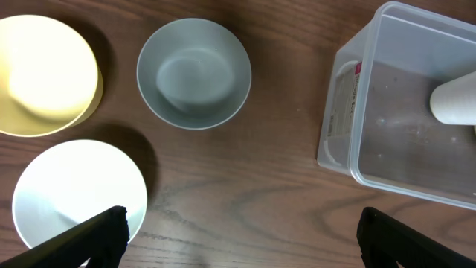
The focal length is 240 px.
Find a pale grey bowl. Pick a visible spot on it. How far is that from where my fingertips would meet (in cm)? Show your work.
Where the fingertips would meet: at (237, 220), depth ≈ 9.5 cm
Pale grey bowl: at (194, 66), depth ≈ 29.9 cm
Forward = object depth - fingertip depth = 29.9 - 9.5 = 20.4 cm
Right of the fingertips ≈ -5.5 cm
Down from the fingertips ≈ -11.8 cm
Total distance = √(forward² + right² + down²) = √(20.4² + (-5.5)² + (-11.8)²) = 24.2 cm
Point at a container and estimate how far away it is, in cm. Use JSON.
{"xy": [405, 153], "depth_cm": 33.8}
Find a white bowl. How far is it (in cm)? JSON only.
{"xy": [82, 179], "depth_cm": 27.2}
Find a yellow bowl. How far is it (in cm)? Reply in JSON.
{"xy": [50, 73], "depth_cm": 27.4}
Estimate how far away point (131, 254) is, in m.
0.277
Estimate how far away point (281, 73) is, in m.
0.318
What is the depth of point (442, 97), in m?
0.327
